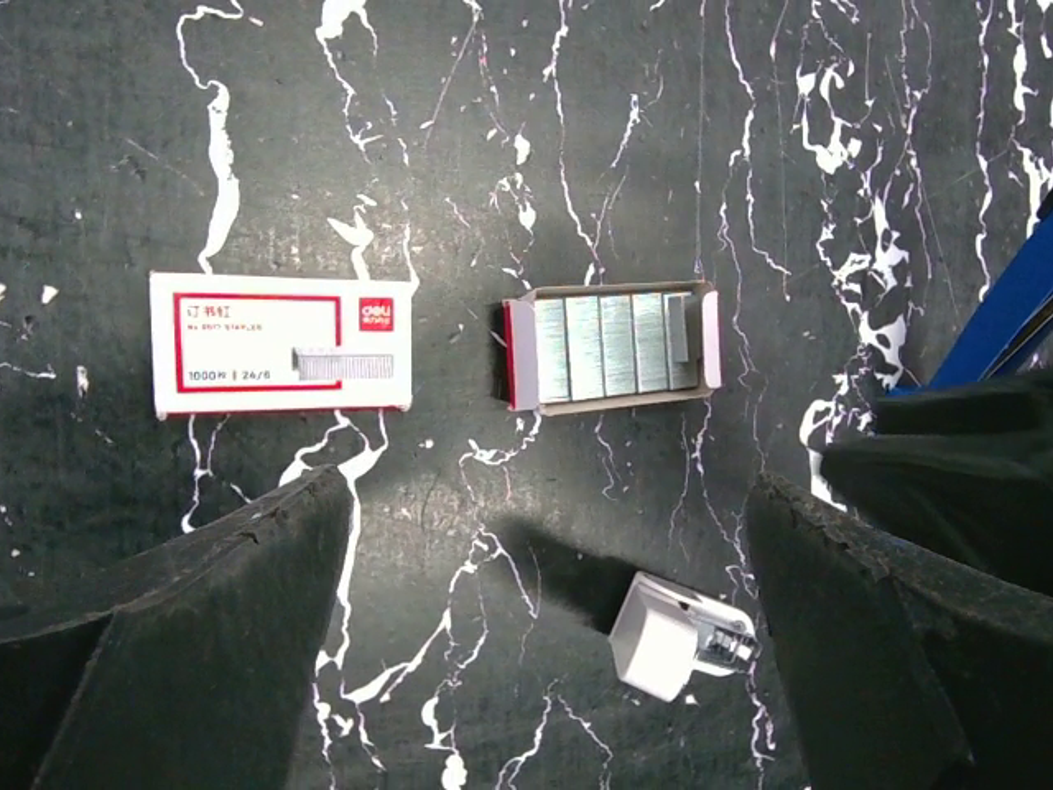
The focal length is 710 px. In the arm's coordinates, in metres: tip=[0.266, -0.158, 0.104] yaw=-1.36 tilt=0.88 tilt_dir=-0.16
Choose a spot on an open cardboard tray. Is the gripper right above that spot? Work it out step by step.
Open cardboard tray: pixel (708, 338)
Going straight down, the gripper lands at: (435, 436)
Gap right in the image ≈ 0.095 m
Gap up in the image ≈ 0.033 m
Image right, in the arm's axes = (cos(yaw), sin(yaw)) = (cos(-1.36), sin(-1.36)) = (0.209, -0.978)
Image up, in the arm's axes = (-sin(yaw), cos(yaw)) = (0.978, 0.209)
Move = gap right * image right + gap up * image up = 0.095 * (0.209, -0.978) + 0.033 * (0.978, 0.209) = (0.052, -0.086) m
Target = tip + move = (0.266, -0.158) + (0.052, -0.086) = (0.318, -0.244) m
Distance to move = sqrt(0.052^2 + (-0.086)^2) = 0.100 m
Lined up (within 0.02 m)? 0.100 >= 0.02, so no
